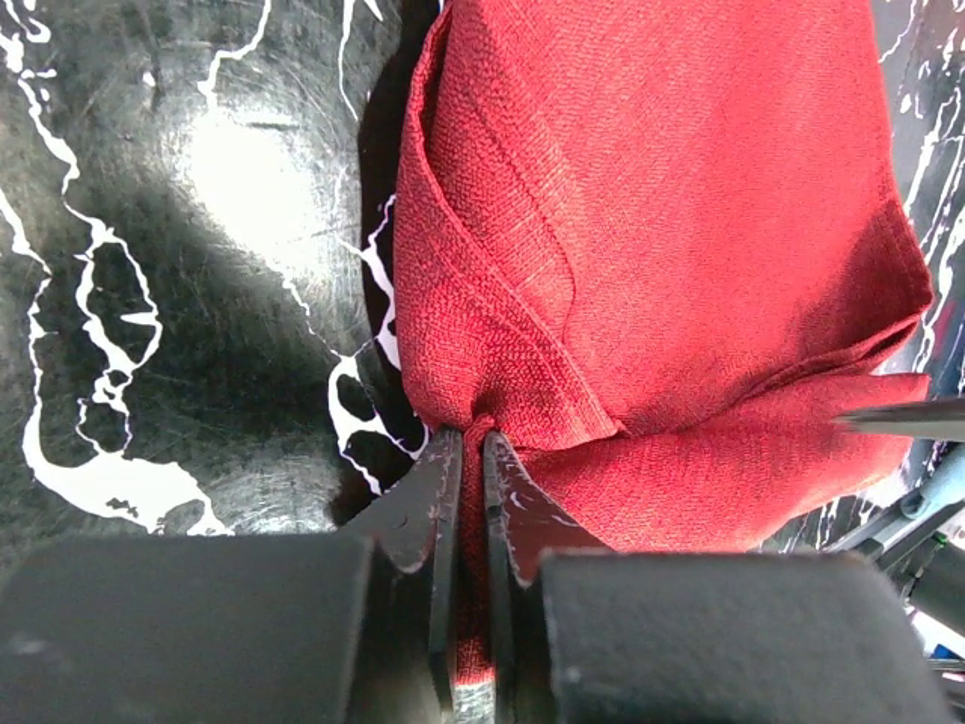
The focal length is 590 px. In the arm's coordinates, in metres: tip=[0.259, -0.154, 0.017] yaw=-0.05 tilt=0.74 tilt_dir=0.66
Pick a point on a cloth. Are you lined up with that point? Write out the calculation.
Cloth: at (661, 270)
Where the gripper would land if it went straight down: (458, 429)
Offset right in the image: about 0.070 m
Offset up in the image: about 0.034 m
Image right, in the arm's axes = (cos(yaw), sin(yaw)) = (cos(-0.05), sin(-0.05)) = (0.999, -0.050)
Image up, in the arm's axes = (-sin(yaw), cos(yaw)) = (0.050, 0.999)
Move = offset right * image right + offset up * image up = 0.070 * (0.999, -0.050) + 0.034 * (0.050, 0.999) = (0.072, 0.030) m
New position = tip + move = (0.259, -0.154) + (0.072, 0.030) = (0.331, -0.124) m
Length of the move = sqrt(0.072^2 + 0.030^2) = 0.078 m
Lined up (within 0.02 m)? 0.078 >= 0.02, so no
